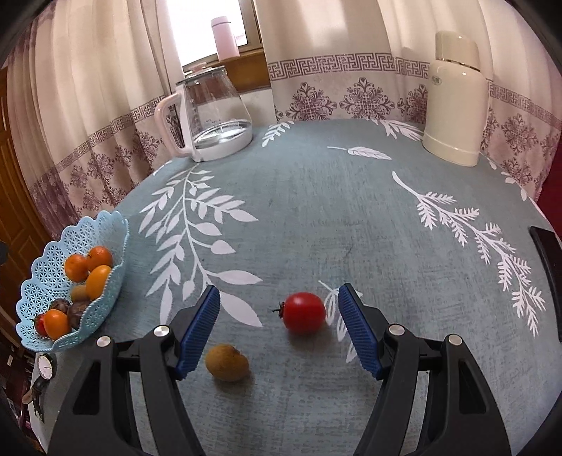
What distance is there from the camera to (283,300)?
162 millimetres

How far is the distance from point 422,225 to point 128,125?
0.86 meters

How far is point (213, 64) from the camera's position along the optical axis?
47.7 centimetres

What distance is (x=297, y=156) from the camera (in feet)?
1.11

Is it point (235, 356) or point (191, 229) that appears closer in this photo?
point (235, 356)

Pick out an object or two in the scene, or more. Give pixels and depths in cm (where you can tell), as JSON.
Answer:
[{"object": "cream thermos", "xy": [455, 98]}, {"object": "basket", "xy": [105, 298], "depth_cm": 13.4}, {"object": "glass kettle", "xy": [211, 112]}, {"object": "red tomato", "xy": [304, 312], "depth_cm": 12.9}, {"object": "brown longan", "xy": [227, 361], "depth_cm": 11.2}]

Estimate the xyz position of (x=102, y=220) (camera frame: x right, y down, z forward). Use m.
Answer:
(-0.250, -0.015, 0.230)

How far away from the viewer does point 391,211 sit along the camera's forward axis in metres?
0.21

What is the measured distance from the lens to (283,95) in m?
0.47

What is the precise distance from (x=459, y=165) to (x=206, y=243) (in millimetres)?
415

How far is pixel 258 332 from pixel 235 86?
637 millimetres

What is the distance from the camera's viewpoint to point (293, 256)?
19.4 cm

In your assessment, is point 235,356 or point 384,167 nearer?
point 235,356

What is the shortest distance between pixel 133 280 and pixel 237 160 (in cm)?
26.6

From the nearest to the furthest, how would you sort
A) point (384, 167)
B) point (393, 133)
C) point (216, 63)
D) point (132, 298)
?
1. point (132, 298)
2. point (384, 167)
3. point (393, 133)
4. point (216, 63)

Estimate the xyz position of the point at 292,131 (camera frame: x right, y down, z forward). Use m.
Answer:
(0.028, -0.223, 0.442)

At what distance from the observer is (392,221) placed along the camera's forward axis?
0.20m

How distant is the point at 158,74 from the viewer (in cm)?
44.3
